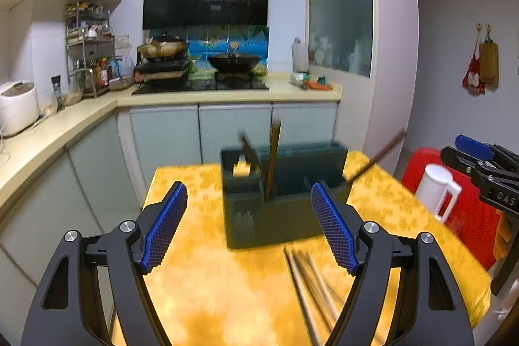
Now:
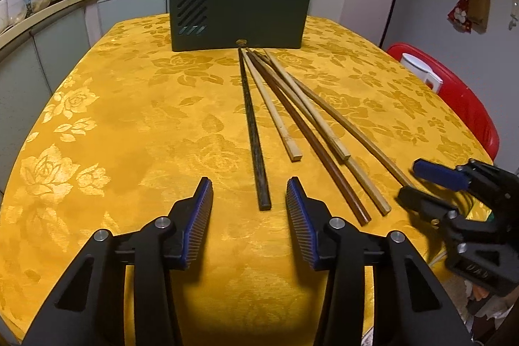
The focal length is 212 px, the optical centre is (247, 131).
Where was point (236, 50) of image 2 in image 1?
[283, 249]
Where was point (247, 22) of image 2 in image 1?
[293, 228]
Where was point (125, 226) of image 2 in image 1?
out of view
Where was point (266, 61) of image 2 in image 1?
[308, 265]
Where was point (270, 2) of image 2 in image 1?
[314, 212]
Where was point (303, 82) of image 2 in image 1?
[336, 285]
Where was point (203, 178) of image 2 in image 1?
out of view
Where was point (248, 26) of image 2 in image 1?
[294, 231]
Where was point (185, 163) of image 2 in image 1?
out of view
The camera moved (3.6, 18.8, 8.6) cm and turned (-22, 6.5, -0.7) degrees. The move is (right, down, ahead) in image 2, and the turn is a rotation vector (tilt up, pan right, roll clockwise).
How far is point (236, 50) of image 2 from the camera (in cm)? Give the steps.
Match in image 1: (283, 249)
Lens distortion: too large to triangulate
Estimated depth ≈ 30.0 cm
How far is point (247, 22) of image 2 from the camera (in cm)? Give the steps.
Match in image 1: (293, 228)
Lens distortion: too large to triangulate
Estimated depth ≈ 28.0 cm
